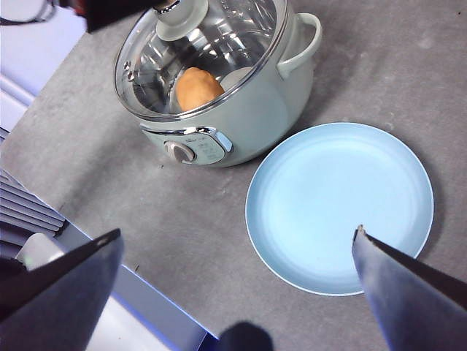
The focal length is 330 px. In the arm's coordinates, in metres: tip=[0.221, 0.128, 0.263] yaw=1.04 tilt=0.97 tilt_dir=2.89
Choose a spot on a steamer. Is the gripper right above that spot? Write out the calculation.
Steamer: pixel (248, 118)
Where the gripper would land: (327, 322)
Offset right in the image ≈ -0.049 m
Offset up in the image ≈ 0.204 m
Image right, in the arm's axes = (cos(yaw), sin(yaw)) = (cos(1.04), sin(1.04)) = (0.506, 0.862)
Image up, in the arm's axes = (-sin(yaw), cos(yaw)) = (-0.862, 0.506)
Move = offset right × image right + offset up × image up = -0.049 × (0.506, 0.862) + 0.204 × (-0.862, 0.506) = (-0.201, 0.061) m
Target = tip + move = (0.221, 0.128) + (-0.201, 0.061) = (0.020, 0.189) m
Length of the move = √((-0.201)² + 0.061²) = 0.210 m
Lined up (within 0.02 m)? 0.210 ≥ 0.02, so no
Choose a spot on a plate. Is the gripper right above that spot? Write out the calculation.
Plate: pixel (339, 205)
Where the gripper would land: (327, 322)
Offset right in the image ≈ 0.031 m
Offset up in the image ≈ 0.121 m
Image right, in the arm's axes = (cos(yaw), sin(yaw)) = (cos(1.04), sin(1.04)) = (0.506, 0.862)
Image up, in the arm's axes = (-sin(yaw), cos(yaw)) = (-0.862, 0.506)
Move = offset right × image right + offset up × image up = 0.031 × (0.506, 0.862) + 0.121 × (-0.862, 0.506) = (-0.089, 0.088) m
Target = tip + move = (0.221, 0.128) + (-0.089, 0.088) = (0.132, 0.216) m
Length of the move = √((-0.089)² + 0.088²) = 0.125 m
Lined up (within 0.02 m)? 0.125 ≥ 0.02, so no
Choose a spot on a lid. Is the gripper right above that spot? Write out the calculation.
Lid: pixel (220, 44)
Where the gripper would land: (327, 322)
Offset right in the image ≈ -0.104 m
Offset up in the image ≈ 0.392 m
Image right, in the arm's axes = (cos(yaw), sin(yaw)) = (cos(1.04), sin(1.04)) = (0.506, 0.862)
Image up, in the arm's axes = (-sin(yaw), cos(yaw)) = (-0.862, 0.506)
Move = offset right × image right + offset up × image up = -0.104 × (0.506, 0.862) + 0.392 × (-0.862, 0.506) = (-0.391, 0.109) m
Target = tip + move = (0.221, 0.128) + (-0.391, 0.109) = (-0.170, 0.237) m
Length of the move = √((-0.391)² + 0.109²) = 0.406 m
Lined up (within 0.02 m)? 0.406 ≥ 0.02, so no
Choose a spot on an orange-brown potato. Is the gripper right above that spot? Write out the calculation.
Orange-brown potato: pixel (198, 87)
Where the gripper would land: (327, 322)
Offset right in the image ≈ -0.109 m
Offset up in the image ≈ 0.258 m
Image right, in the arm's axes = (cos(yaw), sin(yaw)) = (cos(1.04), sin(1.04)) = (0.506, 0.862)
Image up, in the arm's axes = (-sin(yaw), cos(yaw)) = (-0.862, 0.506)
Move = offset right × image right + offset up × image up = -0.109 × (0.506, 0.862) + 0.258 × (-0.862, 0.506) = (-0.278, 0.037) m
Target = tip + move = (0.221, 0.128) + (-0.278, 0.037) = (-0.057, 0.165) m
Length of the move = √((-0.278)² + 0.037²) = 0.280 m
Lined up (within 0.02 m)? 0.280 ≥ 0.02, so no
